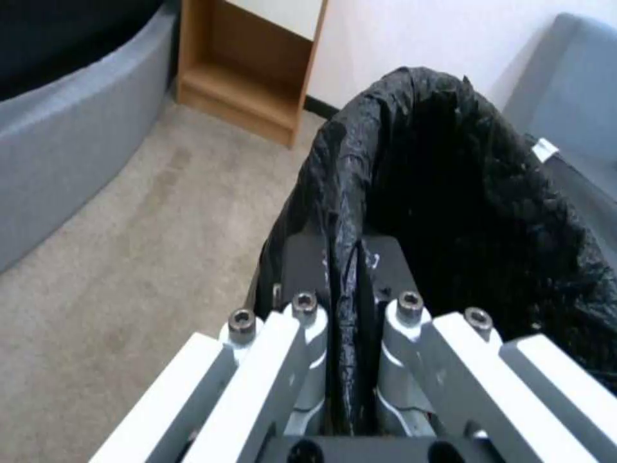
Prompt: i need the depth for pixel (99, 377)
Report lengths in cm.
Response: 45.3

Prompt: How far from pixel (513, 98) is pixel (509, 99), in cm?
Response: 2.4

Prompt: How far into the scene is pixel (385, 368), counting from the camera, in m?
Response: 0.091

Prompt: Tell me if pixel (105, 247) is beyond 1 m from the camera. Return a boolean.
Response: false

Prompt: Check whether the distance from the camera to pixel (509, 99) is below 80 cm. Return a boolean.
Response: false

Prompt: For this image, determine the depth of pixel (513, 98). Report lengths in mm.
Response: 1272

